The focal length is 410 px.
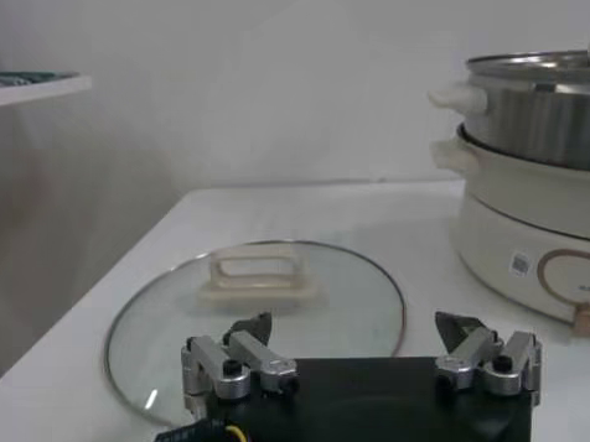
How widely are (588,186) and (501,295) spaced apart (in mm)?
150

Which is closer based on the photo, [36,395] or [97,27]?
[36,395]

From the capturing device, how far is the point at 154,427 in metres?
0.30

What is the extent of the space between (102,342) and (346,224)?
0.33 m

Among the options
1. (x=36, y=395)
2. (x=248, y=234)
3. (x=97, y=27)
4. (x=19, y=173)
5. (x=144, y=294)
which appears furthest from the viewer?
(x=19, y=173)

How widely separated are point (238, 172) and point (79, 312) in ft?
1.27

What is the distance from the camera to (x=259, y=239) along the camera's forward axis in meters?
0.56

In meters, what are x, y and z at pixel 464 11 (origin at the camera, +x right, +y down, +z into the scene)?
(0.261, -0.323, 0.604)

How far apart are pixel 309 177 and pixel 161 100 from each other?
0.28 metres

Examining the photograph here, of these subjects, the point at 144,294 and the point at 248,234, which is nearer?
the point at 144,294

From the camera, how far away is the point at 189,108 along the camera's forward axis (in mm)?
722

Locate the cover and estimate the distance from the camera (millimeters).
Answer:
(255, 302), 420 millimeters

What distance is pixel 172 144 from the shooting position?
0.75 m

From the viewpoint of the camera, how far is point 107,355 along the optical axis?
367 mm

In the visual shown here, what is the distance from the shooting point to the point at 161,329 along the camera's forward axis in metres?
0.40

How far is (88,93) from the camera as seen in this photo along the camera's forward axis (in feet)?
2.40

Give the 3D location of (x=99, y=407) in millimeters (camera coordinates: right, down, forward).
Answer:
(-148, 142, 322)

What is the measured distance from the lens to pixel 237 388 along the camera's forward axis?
0.15 metres
